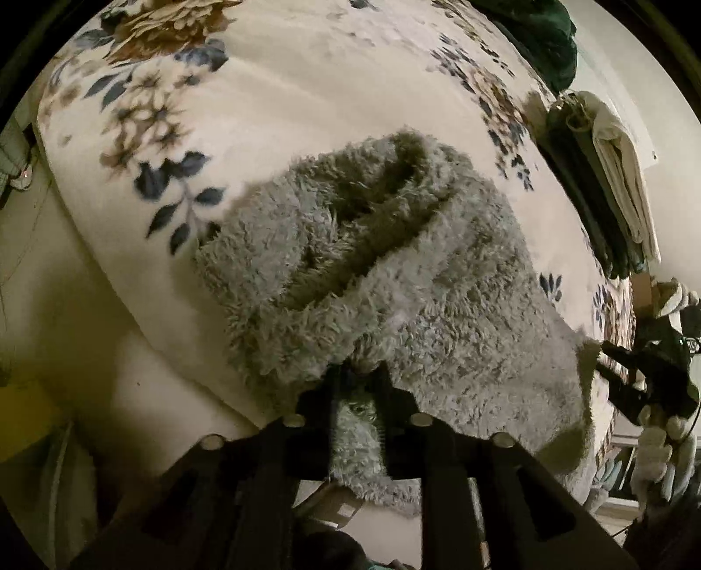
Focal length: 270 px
Of the grey fleece pants at (x=394, y=281) and the flower-print bed at (x=307, y=88), the one farther from the camera is the flower-print bed.
The scene depth at the spot at pixel (x=519, y=347) is 6.0 in.
The estimated depth of the spot at pixel (x=295, y=81) from the camera is 6.0 in.
The scene depth at the spot at pixel (x=479, y=400) is 5.7 in.
Taking depth into account, the spot at pixel (x=519, y=347) and the flower-print bed at (x=307, y=88) are 9.8 in apart.
The estimated depth of the spot at pixel (x=292, y=73) from the camera is 6.0 in.
